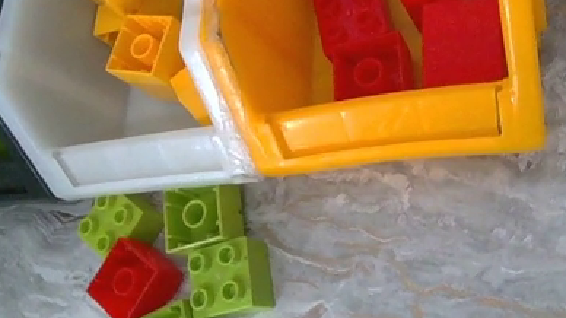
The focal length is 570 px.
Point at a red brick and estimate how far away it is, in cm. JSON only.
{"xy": [133, 279], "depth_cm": 26.9}
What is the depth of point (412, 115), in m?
0.217
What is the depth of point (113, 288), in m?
0.272
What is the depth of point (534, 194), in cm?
23.2
